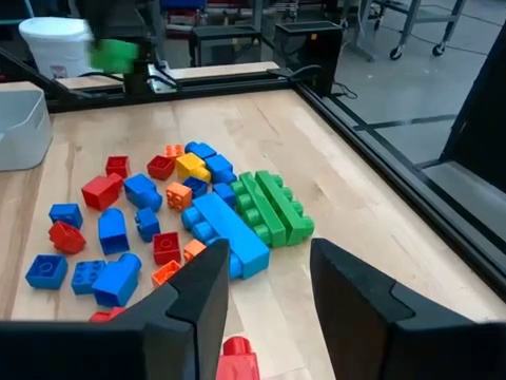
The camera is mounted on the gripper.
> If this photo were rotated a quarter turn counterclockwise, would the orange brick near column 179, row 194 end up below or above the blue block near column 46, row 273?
Above
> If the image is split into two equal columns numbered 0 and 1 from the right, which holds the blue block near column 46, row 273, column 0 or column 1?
Column 1
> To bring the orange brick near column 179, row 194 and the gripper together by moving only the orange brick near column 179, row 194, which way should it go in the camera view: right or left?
Right
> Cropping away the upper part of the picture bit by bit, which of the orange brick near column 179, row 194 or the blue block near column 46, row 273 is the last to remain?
The blue block
